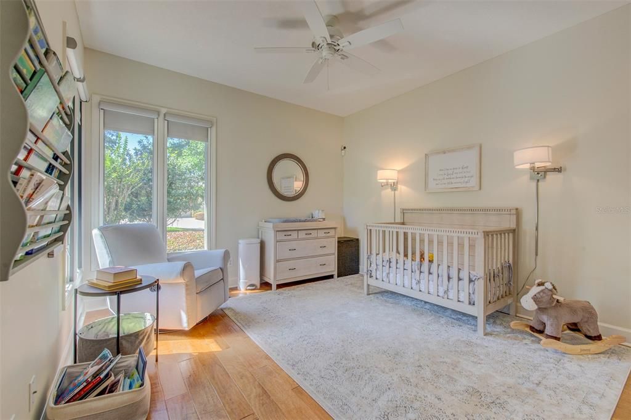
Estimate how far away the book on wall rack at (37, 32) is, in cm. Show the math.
Edge pixels: (28, 6), (43, 53)
True size: about 16.0 cm
Size in pixels = sqrt((43 - 28)^2 + (53 - 6)^2) = 49 px
Focal length: about 280 px
Distance = focal length * true size / size in pixels = 280 * 16.0 / 49 = 91.4 cm
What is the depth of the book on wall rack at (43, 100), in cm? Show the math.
Edge pixels: (43, 69), (40, 131)
True size: about 19.6 cm
Size in pixels = sqrt((43 - 40)^2 + (131 - 69)^2) = 62 px
Distance = focal length * true size / size in pixels = 280 * 19.6 / 62 = 88.5 cm
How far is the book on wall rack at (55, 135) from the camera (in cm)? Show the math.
Edge pixels: (47, 121), (69, 146)
True size: about 13.1 cm
Size in pixels = sqrt((69 - 47)^2 + (146 - 121)^2) = 33 px
Distance = focal length * true size / size in pixels = 280 * 13.1 / 33 = 111.2 cm
